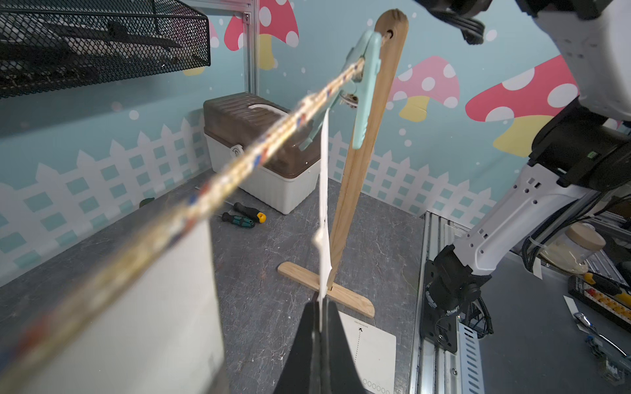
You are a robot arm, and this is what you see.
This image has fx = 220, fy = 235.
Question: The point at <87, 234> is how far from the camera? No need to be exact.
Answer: The point at <87, 234> sits about 52 cm away.

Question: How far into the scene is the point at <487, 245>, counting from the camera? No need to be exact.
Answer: Maybe 38 cm.

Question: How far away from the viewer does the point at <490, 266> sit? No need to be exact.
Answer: It's roughly 39 cm from the lens.

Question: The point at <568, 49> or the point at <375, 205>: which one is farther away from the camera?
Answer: The point at <375, 205>.

